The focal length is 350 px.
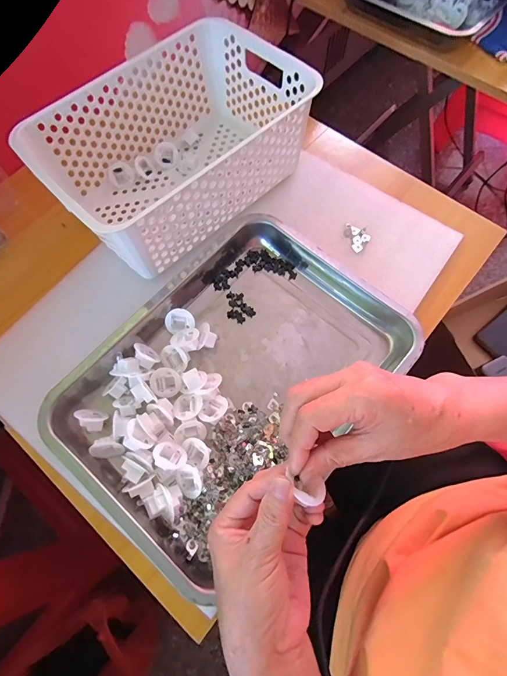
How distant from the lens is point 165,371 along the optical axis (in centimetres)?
39.7

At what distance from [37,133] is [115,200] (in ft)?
0.393

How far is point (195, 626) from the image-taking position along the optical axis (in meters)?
0.349

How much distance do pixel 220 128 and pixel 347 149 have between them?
0.211 m

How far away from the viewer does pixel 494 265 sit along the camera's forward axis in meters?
1.109

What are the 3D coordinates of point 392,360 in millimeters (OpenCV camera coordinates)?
(169, 28, 422)

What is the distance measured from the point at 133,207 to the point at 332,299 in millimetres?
320

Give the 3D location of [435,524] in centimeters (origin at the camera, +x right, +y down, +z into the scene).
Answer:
(18.0, 18.6, 34.2)

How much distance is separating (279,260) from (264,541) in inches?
13.40

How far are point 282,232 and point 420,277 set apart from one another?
193 millimetres

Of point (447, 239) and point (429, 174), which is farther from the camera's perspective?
point (429, 174)

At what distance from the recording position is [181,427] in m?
0.377

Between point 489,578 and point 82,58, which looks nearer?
point 489,578

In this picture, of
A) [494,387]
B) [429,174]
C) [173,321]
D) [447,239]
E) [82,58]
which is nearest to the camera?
[494,387]

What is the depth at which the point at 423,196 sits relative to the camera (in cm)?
53.3

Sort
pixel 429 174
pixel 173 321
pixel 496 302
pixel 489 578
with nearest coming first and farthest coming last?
pixel 489 578 → pixel 173 321 → pixel 496 302 → pixel 429 174

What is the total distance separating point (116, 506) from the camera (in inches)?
13.27

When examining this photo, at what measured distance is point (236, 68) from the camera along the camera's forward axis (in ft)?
1.677

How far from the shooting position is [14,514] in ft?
3.362

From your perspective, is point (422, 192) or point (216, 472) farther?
point (422, 192)

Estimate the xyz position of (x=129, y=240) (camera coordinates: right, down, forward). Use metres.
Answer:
(-0.133, -0.104, 0.374)

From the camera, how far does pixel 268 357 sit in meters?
0.428

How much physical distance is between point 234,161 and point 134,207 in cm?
19.1
